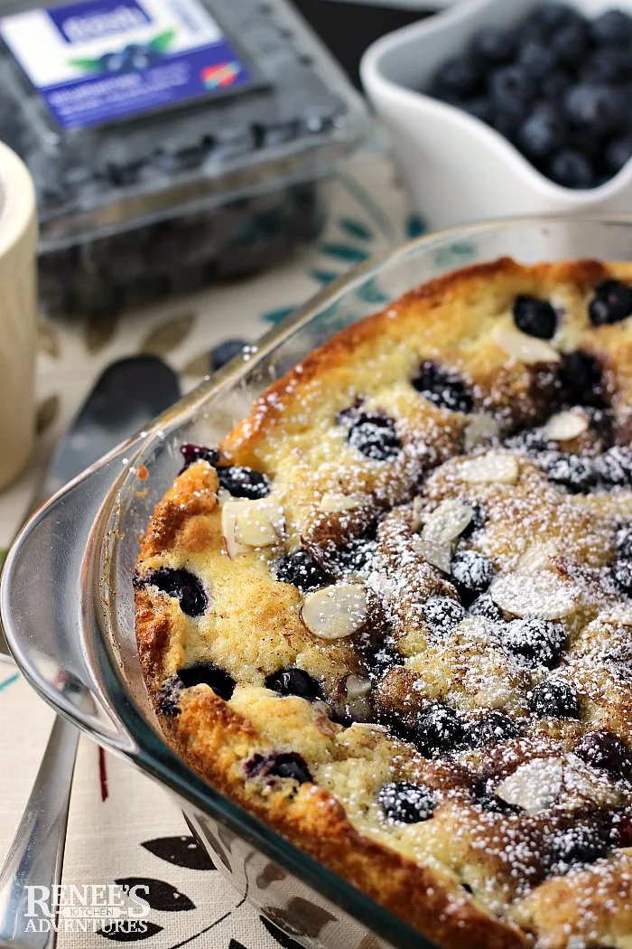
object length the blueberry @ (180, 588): 13 millimetres
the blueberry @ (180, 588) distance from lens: 348 millimetres
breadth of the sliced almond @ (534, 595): 9 millimetres
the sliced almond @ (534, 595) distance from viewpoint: 354 millimetres
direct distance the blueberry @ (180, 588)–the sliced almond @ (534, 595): 74 millimetres
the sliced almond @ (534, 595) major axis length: 19 millimetres
